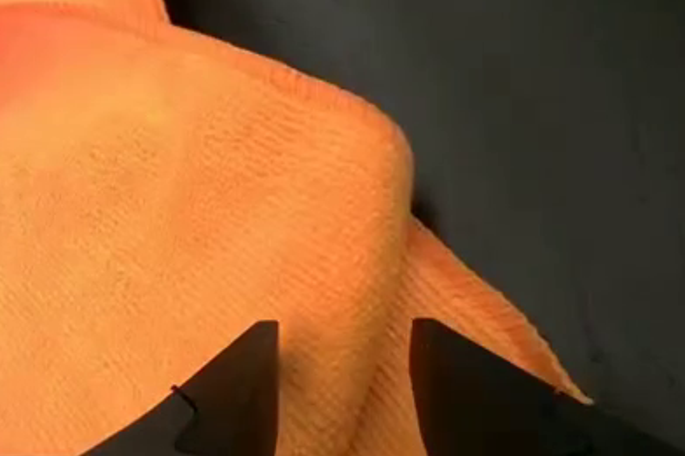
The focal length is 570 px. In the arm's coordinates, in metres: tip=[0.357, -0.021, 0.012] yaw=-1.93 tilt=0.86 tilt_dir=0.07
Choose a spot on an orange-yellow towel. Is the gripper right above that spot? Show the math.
Orange-yellow towel: pixel (109, 191)
Spot straight below the gripper: (350, 346)
Offset right in the image ≈ -0.063 m
Offset up in the image ≈ 0.046 m
Image right, in the arm's axes = (cos(yaw), sin(yaw)) = (cos(-1.93), sin(-1.93)) = (-0.352, -0.936)
Image up, in the arm's axes = (-sin(yaw), cos(yaw)) = (0.936, -0.352)
Move = offset right * image right + offset up * image up = -0.063 * (-0.352, -0.936) + 0.046 * (0.936, -0.352) = (0.065, 0.043) m
New position = tip + move = (0.357, -0.021) + (0.065, 0.043) = (0.422, 0.022) m
Length of the move = sqrt(0.065^2 + 0.043^2) = 0.078 m
Lined up (within 0.02 m)? 0.078 >= 0.02, so no
